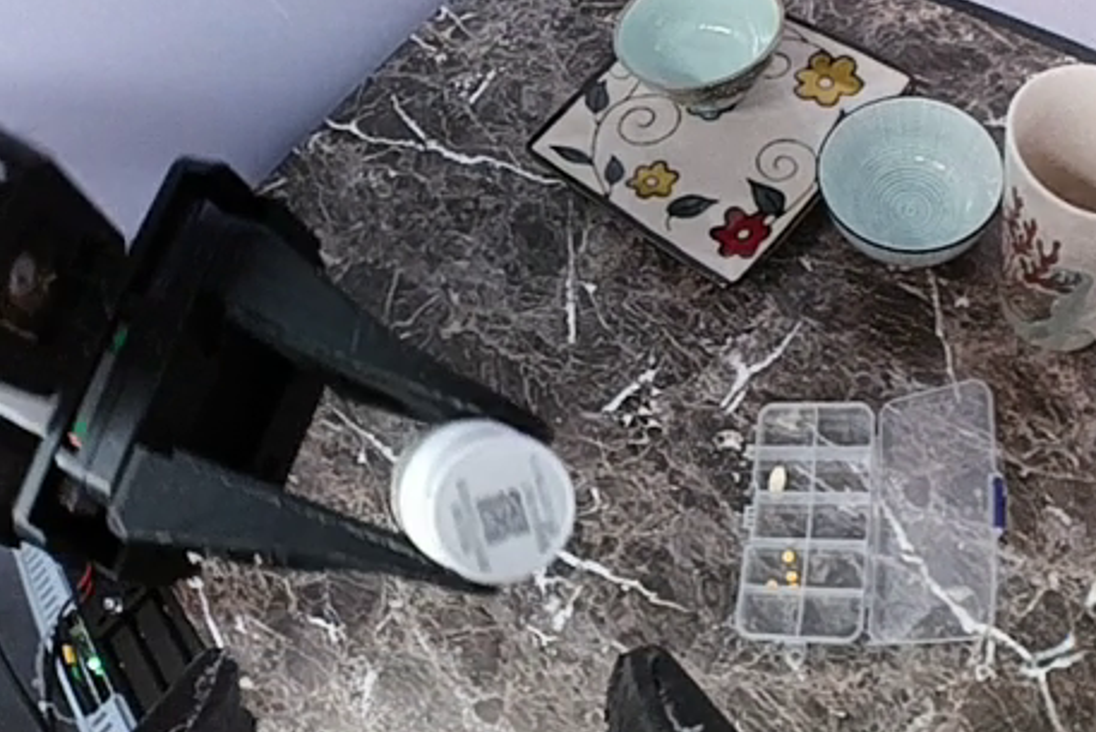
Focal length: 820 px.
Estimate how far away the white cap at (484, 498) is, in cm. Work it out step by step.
True span ≈ 2.6 cm
Endpoints: (447, 567), (521, 433)
Span in pixels = √((521 − 447)² + (567 − 433)²) = 153 px
Depth = focal length × true span / span in pixels = 820 × 2.6 / 153 = 13.9 cm
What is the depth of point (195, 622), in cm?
52.0
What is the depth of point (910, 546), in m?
0.352
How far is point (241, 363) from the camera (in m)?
0.193
